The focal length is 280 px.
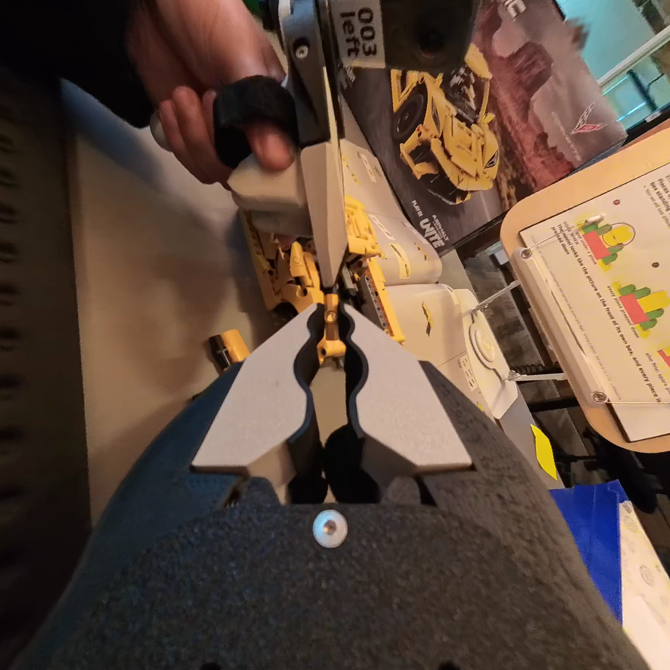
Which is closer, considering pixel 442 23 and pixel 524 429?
pixel 442 23

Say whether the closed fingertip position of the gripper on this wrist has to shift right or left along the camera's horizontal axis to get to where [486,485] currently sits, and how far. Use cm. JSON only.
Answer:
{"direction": "right", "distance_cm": 3.3}

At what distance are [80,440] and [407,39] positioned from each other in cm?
27.8

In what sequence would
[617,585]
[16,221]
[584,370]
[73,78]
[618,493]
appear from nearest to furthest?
[16,221]
[73,78]
[617,585]
[584,370]
[618,493]

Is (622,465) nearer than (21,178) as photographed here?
No

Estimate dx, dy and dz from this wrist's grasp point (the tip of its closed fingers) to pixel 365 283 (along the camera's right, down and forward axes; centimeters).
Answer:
(3.0, -3.4, 12.0)

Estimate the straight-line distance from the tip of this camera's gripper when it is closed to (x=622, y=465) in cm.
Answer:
250.0

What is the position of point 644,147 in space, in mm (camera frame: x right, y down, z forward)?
(367, -222, 333)

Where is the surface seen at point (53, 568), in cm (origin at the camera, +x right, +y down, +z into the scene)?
(-10.8, 9.0, 10.8)

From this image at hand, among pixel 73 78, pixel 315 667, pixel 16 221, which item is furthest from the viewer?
pixel 73 78

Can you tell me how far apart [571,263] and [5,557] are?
51.5 centimetres

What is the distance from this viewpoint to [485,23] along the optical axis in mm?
376

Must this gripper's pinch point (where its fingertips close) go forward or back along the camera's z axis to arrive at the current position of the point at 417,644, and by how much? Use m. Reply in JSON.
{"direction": "back", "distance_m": 0.114}

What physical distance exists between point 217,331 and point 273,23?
0.644 ft

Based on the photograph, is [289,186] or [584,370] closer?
[289,186]

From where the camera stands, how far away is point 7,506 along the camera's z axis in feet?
0.34

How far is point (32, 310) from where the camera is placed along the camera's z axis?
130mm

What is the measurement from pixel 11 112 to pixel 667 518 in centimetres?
401.2

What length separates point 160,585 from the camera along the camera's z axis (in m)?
0.04

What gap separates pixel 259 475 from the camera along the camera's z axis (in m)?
0.06

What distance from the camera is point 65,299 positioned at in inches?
5.65

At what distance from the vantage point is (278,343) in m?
0.10

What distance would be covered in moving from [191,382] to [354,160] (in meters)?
0.42

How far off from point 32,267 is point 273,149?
129 millimetres

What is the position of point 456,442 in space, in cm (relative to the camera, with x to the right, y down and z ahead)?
(3.0, 2.6, 6.9)

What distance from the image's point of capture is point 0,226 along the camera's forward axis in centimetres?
13.1

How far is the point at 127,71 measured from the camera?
0.17 meters
